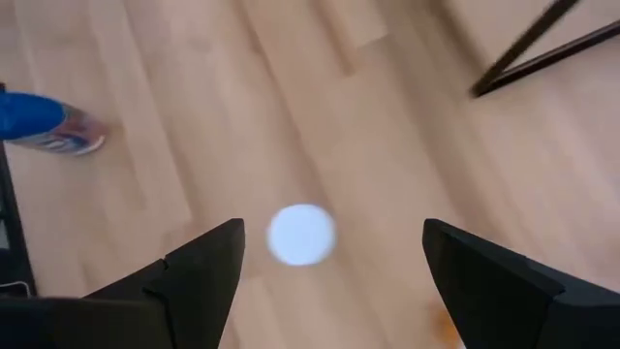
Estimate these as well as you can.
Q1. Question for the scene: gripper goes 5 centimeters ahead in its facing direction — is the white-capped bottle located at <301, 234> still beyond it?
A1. yes

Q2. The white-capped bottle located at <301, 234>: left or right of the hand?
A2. left

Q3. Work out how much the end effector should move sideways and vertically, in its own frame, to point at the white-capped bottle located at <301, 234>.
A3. 1.5 centimeters to the left, then 6.2 centimeters down

